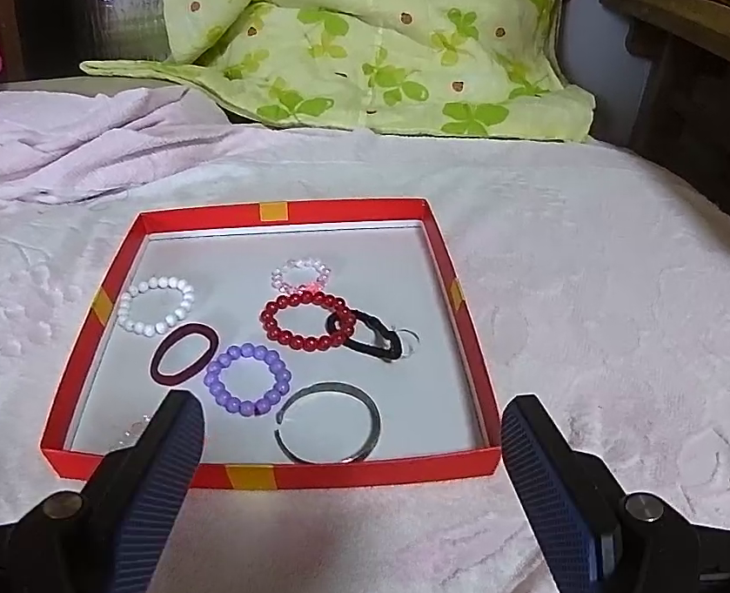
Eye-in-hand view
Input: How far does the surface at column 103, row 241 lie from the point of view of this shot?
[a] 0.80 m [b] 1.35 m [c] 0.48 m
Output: c
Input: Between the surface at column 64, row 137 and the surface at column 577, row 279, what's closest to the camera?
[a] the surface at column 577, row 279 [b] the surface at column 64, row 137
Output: a
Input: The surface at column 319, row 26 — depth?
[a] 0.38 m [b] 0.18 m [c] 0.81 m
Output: c
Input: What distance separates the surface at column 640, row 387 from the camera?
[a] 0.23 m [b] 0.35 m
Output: b
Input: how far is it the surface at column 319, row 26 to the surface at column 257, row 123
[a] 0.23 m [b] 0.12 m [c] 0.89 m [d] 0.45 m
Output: a
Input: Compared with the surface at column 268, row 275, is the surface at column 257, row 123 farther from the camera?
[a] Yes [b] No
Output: a
